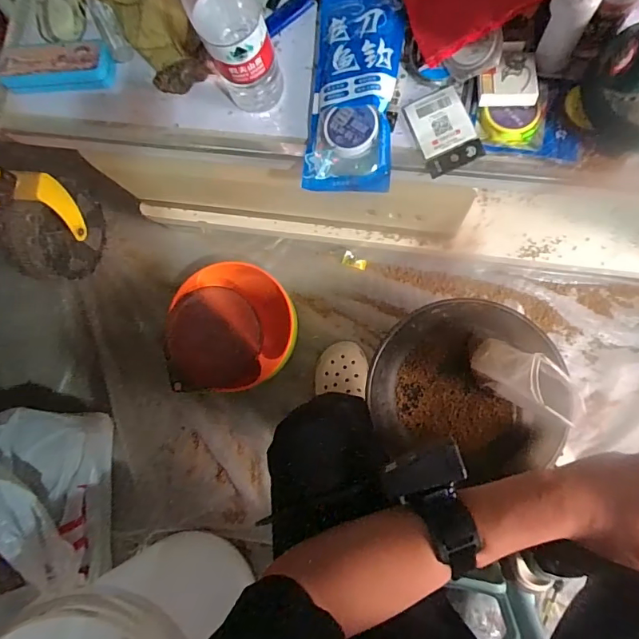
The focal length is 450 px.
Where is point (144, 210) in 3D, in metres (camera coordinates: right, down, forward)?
(-0.337, -0.211, 0.883)

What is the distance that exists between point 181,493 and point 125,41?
2.637 feet

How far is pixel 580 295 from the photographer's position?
852 mm

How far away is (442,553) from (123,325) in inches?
36.04

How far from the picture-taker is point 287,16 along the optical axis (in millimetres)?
539

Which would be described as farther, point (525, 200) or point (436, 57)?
point (525, 200)

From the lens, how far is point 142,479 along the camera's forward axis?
37.21 inches

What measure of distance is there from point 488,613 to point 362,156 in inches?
32.55

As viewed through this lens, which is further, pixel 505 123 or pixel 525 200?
pixel 525 200

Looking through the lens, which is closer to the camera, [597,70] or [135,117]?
[597,70]

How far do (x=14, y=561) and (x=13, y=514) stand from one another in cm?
7.6

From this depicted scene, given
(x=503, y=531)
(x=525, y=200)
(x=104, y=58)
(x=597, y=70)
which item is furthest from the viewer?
(x=525, y=200)

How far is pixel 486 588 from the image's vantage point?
74.8 centimetres

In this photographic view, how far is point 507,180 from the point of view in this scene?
48.3 centimetres

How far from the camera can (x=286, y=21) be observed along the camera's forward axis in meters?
0.538

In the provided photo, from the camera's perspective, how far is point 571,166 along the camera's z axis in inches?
18.41

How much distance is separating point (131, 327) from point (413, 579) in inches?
35.70

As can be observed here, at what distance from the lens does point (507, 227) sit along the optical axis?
2.633ft

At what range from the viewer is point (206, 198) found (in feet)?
2.803

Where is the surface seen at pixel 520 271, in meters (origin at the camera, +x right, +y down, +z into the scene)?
(0.398, -0.094, 0.875)

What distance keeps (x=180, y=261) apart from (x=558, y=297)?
2.863ft

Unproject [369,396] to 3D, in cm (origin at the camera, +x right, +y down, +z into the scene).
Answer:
(8.8, 13.5, 78.6)

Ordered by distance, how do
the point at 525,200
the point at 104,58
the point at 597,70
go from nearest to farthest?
the point at 597,70 → the point at 104,58 → the point at 525,200
